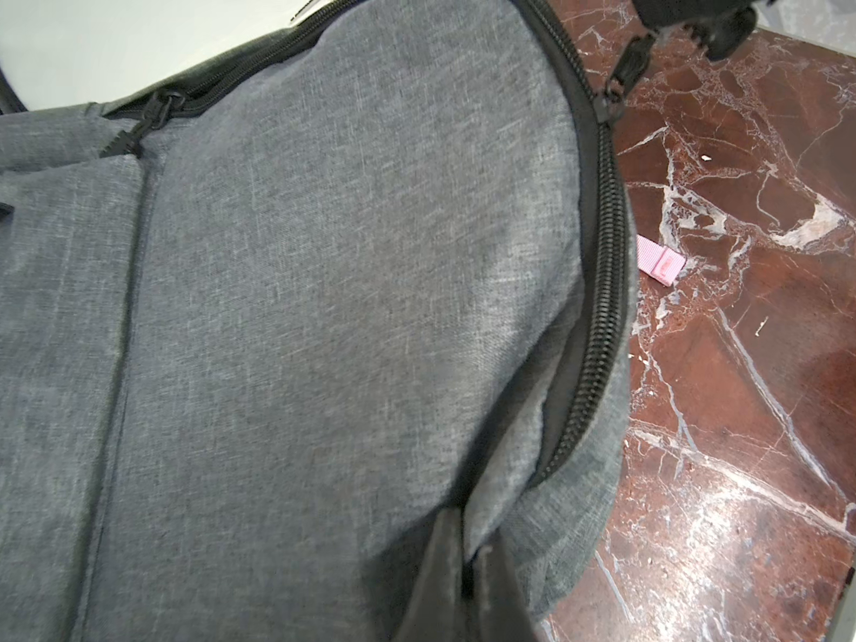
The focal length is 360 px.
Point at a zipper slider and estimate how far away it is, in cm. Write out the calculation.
Pixel: (166, 100)
Edges: (119, 154), (176, 91)
Size in the image = √((176 - 119)² + (154 - 91)²) = 85 px
Physical size ≈ 4.4 cm
Depth = focal length × physical size / size in the image = 360 × 4.4 / 85 = 18.6 cm
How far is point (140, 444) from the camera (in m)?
0.147
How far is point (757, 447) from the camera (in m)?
0.217
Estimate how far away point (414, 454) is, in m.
0.098
